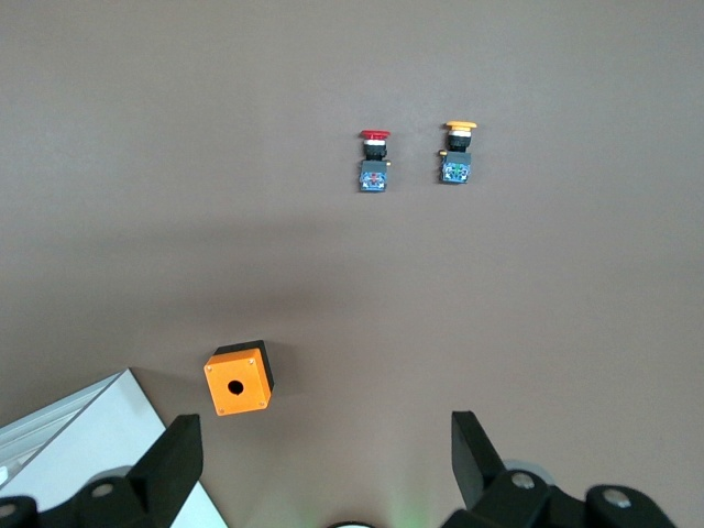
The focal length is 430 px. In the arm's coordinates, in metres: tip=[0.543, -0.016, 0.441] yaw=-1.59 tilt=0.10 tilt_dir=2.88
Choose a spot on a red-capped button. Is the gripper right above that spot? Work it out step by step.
Red-capped button: pixel (370, 134)
Spot straight below the gripper: (350, 242)
Offset right in the image ≈ 0.027 m
Offset up in the image ≈ 0.143 m
Image right, in the arm's axes = (cos(yaw), sin(yaw)) = (cos(-1.59), sin(-1.59)) = (-0.019, -1.000)
Image up, in the arm's axes = (-sin(yaw), cos(yaw)) = (1.000, -0.019)
Move = offset right × image right + offset up × image up = 0.027 × (-0.019, -1.000) + 0.143 × (1.000, -0.019) = (0.142, -0.030) m
Target = tip + move = (0.543, -0.016) + (0.142, -0.030) = (0.685, -0.046) m
Distance to move = √(0.142² + (-0.030)²) = 0.145 m
Lined up (within 0.02 m)? 0.145 ≥ 0.02, so no
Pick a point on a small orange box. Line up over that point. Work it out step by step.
Small orange box: pixel (238, 371)
Spot straight below the gripper: (350, 242)
Offset right in the image ≈ -0.153 m
Offset up in the image ≈ -0.164 m
Image right, in the arm's axes = (cos(yaw), sin(yaw)) = (cos(-1.59), sin(-1.59)) = (-0.019, -1.000)
Image up, in the arm's axes = (-sin(yaw), cos(yaw)) = (1.000, -0.019)
Move = offset right × image right + offset up × image up = -0.153 × (-0.019, -1.000) + (-0.164) × (1.000, -0.019) = (-0.161, 0.156) m
Target = tip + move = (0.543, -0.016) + (-0.161, 0.156) = (0.382, 0.140) m
Distance to move = √((-0.161)² + 0.156²) = 0.224 m
Lined up before the move (within 0.02 m)? 0.224 ≥ 0.02, so no
